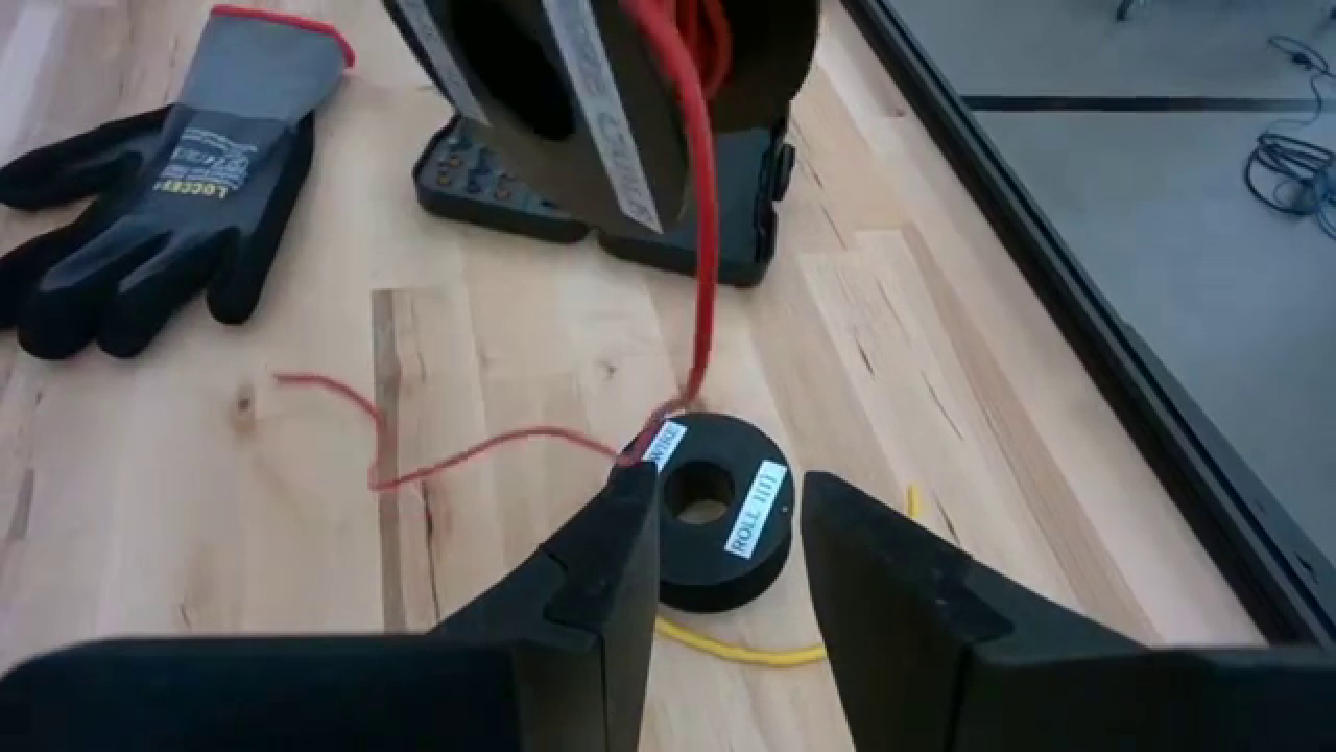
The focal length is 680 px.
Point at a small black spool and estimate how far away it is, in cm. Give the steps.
Location: (725, 477)
Opposite edges: (713, 414), (733, 607)
Size in the image = √((733 − 713)² + (607 − 414)²) = 194 px
Real size ≈ 7.1 cm
Depth = focal length × real size ÷ size in the image = 680 × 7.1 ÷ 194 = 24.9 cm
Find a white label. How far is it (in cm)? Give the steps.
Location: (767, 481)
Opposite edges: (736, 555), (776, 463)
Size in the image = √((776 − 736)² + (555 − 463)²) = 100 px
Real size ≈ 3.7 cm
Depth = focal length × real size ÷ size in the image = 680 × 3.7 ÷ 100 = 25.2 cm
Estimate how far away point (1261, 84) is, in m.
2.31
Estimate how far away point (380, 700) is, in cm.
3.5
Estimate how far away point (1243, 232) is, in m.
1.82
